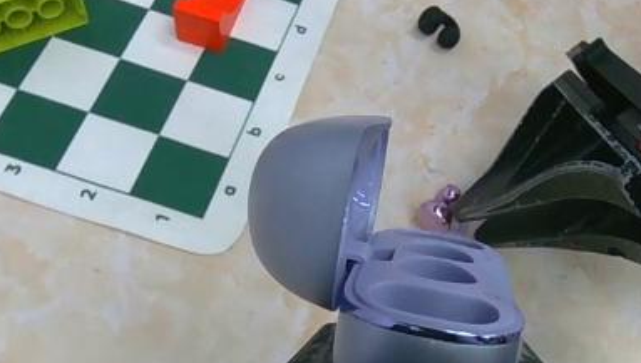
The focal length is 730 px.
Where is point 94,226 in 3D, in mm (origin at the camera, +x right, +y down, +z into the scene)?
(-105, 22, 357)

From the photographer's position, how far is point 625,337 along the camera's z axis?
343 millimetres

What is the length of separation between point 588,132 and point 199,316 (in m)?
0.190

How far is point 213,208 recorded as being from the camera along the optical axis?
364 mm

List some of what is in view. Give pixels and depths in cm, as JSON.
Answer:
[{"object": "open pale purple charging case", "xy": [425, 357], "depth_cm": 9.1}]

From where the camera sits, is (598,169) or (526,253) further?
(526,253)

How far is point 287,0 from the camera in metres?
0.437

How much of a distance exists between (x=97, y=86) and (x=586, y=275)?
271mm

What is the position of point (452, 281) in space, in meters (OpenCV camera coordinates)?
(0.021, 0.016, 0.110)

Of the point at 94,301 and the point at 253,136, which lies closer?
the point at 94,301

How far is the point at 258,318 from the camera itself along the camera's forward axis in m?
0.337

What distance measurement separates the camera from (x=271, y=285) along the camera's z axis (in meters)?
0.346

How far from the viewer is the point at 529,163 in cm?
32.3

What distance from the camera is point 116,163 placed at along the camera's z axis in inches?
14.69

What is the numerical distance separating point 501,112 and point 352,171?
1.067ft

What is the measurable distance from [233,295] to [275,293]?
19 mm

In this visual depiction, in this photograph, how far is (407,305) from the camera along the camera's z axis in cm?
10.0

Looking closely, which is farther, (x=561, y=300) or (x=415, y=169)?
(x=415, y=169)
